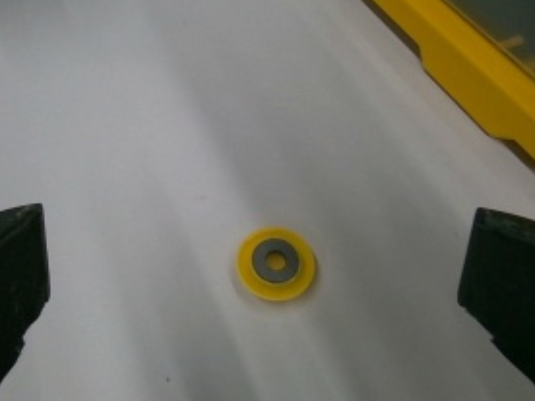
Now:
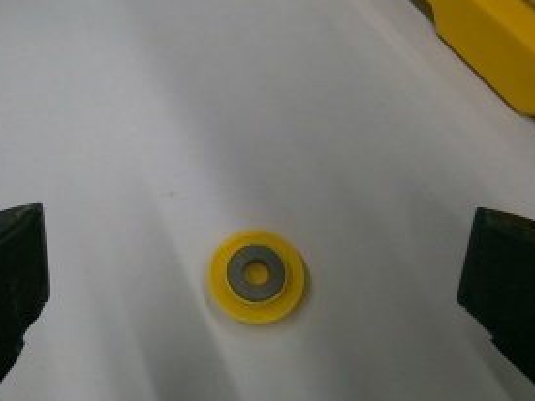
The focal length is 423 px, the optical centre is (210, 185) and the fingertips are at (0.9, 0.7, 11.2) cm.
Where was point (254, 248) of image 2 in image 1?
[274, 241]
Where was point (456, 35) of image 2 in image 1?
[438, 71]
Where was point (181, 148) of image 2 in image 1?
[207, 159]
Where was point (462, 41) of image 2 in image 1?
[444, 76]
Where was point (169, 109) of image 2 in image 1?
[196, 127]
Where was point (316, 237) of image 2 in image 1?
[326, 236]
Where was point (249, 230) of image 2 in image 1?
[268, 227]
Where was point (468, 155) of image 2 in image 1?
[449, 170]
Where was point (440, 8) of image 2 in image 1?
[425, 48]
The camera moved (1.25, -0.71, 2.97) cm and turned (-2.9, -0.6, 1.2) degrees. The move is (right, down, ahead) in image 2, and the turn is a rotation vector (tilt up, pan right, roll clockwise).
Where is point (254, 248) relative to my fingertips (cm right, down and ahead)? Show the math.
Match in image 1: (274, 241)
Lens distortion: small
Without the rotation = (274, 241) rotated by (2.9, 0.6, -1.2) degrees = (279, 218)
Disparity in y = 218 - 248 = -30 px
Pixels from centre = 218 - 185 = 33 px
Depth = (focal length · move down - pixels from centre · move ahead) / disparity = (423 · (-0.71) - 33 · 2.97) / (-30) = (-300.33 - 98.01) / (-30) = -398.34 / (-30) = 13.3 cm
Right of the camera = (x - centre x) · depth / focal length = (254 - 210) · 13.3 / 423 = 1.4 cm
Down from the camera = (y - centre y) · depth / focal length = (248 - 185) · 13.3 / 423 = 2.0 cm
Offset = (right, down, depth) - fingertips = (1.4, 2.0, 13.3) - (0.9, 0.7, 11.2) = (0.5, 1.3, 2.1) cm
Would the fingertips close on that exact spot? no
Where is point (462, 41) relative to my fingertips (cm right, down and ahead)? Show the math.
Match in image 1: (444, 76)
Lens distortion: small
Without the rotation = (444, 76) rotated by (2.9, 0.6, -1.2) degrees = (451, 47)
Disparity in x = 451 - 462 = -11 px
Pixels from centre = 451 - 210 = 241 px
Depth = (focal length · move right - pixels from centre · move ahead) / disparity = (423 · 1.25 - 241 · 2.97) / (-11) = (528.75 - 715.77) / (-11) = -187.02 / (-11) = 17.0 cm
Right of the camera = (x - centre x) · depth / focal length = (462 - 210) · 17.0 / 423 = 10.1 cm
Down from the camera = (y - centre y) · depth / focal length = (41 - 185) · 17.0 / 423 = -5.8 cm
Offset = (right, down, depth) - fingertips = (10.1, -5.8, 17.0) - (0.9, 0.7, 11.2) = (9.2, -6.5, 5.8) cm
Would the fingertips close on that exact spot? no
